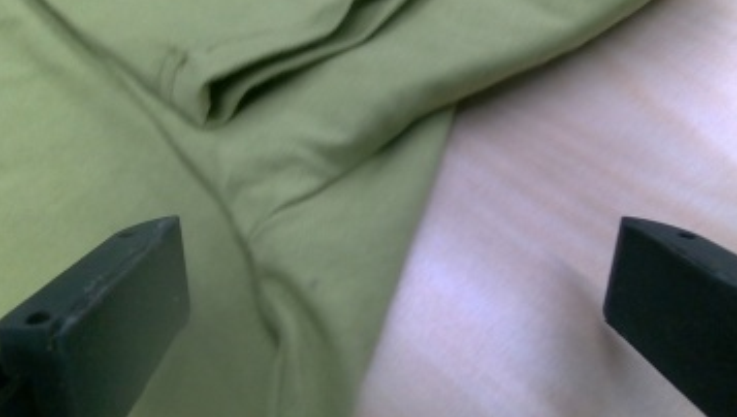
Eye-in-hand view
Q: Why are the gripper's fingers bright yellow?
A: They aren't yellow; they're dark, nearly black.
Q: Please report the distance between the lens and pixel <529, 201>. Report lengths in cm. Leave out the unit.
A: 11.7
Q: How far back from the lens is the spot at <197, 85> in cm? Leave out the unit.
A: 12.5
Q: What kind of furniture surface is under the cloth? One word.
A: Table
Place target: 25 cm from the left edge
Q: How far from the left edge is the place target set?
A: The place target is set at 25 cm from the left edge.
Q: Which of pixel <126, 275> and pixel <296, 124> is at the greater distance from the camera?
A: pixel <296, 124>
Q: Find the distance between pixel <488, 413> and the camera. Report lengths in cm. Leave out the unit.
A: 9.5
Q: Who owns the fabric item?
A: Can't tell from the photo.
